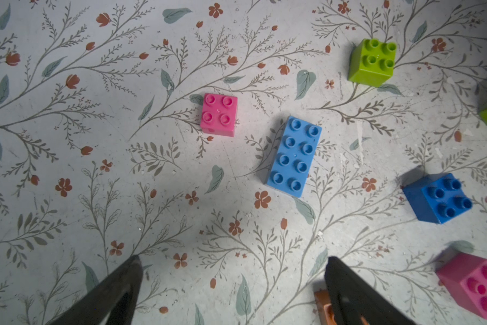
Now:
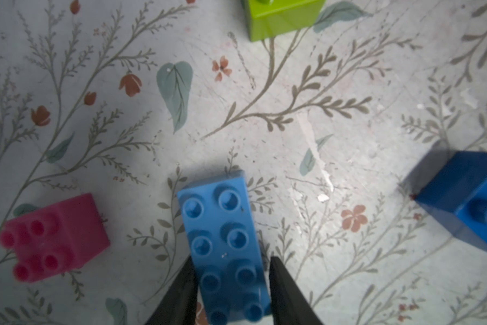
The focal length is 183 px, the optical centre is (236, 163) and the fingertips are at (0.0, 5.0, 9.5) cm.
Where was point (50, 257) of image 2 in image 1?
[226, 116]
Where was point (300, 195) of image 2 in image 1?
[345, 159]
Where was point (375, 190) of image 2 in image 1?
[383, 175]
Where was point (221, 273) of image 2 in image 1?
[290, 160]
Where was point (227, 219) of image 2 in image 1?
[306, 140]
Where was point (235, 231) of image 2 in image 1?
[308, 145]
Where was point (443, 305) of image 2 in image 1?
[402, 256]
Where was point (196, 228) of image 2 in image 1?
[290, 135]
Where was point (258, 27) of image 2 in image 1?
[356, 75]
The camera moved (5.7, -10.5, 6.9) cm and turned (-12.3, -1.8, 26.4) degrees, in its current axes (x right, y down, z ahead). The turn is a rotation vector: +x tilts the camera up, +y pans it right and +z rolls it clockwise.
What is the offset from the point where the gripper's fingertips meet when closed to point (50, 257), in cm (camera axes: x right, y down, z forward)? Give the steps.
Match in image 1: (226, 116)
Lens distortion: small
Without the rotation = (226, 116) rotated by (12.3, 1.8, -26.4) degrees = (200, 82)
Parallax in y = 82 - 257 = -175 px
Pixels from centre = 82 - 163 = -81 px
Depth = (focal length × move down - pixels from centre × move ahead) / parallax = (183 × (-10.5) - (-81) × 6.9) / (-175) = (-1921.5 - (-558.9)) / (-175) = -1362.6 / (-175) = 7.8 cm
Right of the camera ≈ -8.0 cm
Down from the camera ≈ 3.8 cm
Offset = (right, down, depth) - fingertips = (-8.0, 3.8, 7.8) - (0.0, 5.0, 9.5) = (-8.0, -1.2, -1.7) cm
Between the fingers? no
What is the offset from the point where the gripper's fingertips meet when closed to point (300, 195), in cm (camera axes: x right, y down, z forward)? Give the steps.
Match in image 1: (345, 159)
Lens distortion: small
Without the rotation = (345, 159) rotated by (12.3, 1.8, -26.4) degrees = (336, 66)
Parallax in y = 66 - 195 = -129 px
Pixels from centre = 66 - 163 = -97 px
Depth = (focal length × move down - pixels from centre × move ahead) / parallax = (183 × (-10.5) - (-97) × 6.9) / (-129) = (-1921.5 - (-669.3)) / (-129) = -1252.2 / (-129) = 9.7 cm
Right of the camera = (x - centre x) × depth / focal length = (300 - 236) × 9.7 / 183 = 3.4 cm
Down from the camera = (y - centre y) × depth / focal length = (195 - 163) × 9.7 / 183 = 1.7 cm
Offset = (right, down, depth) - fingertips = (3.4, 1.7, 9.7) - (0.0, 5.0, 9.5) = (3.4, -3.3, 0.2) cm
Between the fingers? no
